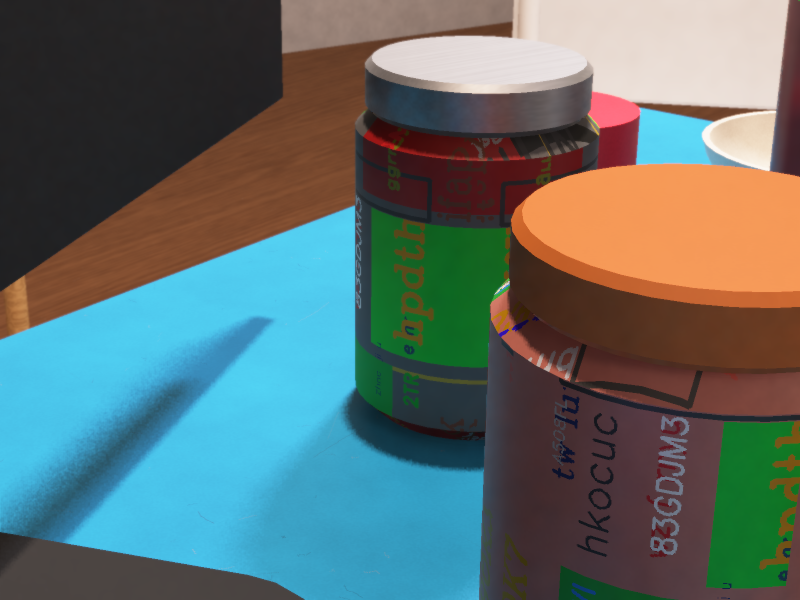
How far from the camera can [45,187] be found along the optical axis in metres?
0.342

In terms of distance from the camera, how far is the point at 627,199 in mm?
282

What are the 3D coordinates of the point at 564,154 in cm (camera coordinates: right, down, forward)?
(4.6, -4.1, 40.1)

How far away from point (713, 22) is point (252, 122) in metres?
2.062

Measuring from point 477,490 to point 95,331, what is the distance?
0.551 ft

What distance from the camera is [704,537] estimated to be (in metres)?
0.250

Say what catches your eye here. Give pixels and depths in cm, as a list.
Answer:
- jar (451, 209): 40.0 cm

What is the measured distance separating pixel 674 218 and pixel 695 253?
0.062 ft

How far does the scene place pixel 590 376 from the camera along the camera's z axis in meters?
0.250

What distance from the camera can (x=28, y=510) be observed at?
39.2 centimetres

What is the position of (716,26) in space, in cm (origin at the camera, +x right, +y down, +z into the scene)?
(39.4, -34.0, 179.3)

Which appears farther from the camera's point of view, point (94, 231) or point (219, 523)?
point (94, 231)

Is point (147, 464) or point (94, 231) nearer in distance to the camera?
point (147, 464)

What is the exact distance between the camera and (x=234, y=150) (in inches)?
136.47

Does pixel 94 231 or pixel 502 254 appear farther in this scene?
pixel 94 231

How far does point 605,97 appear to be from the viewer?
506 millimetres

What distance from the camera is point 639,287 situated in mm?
242
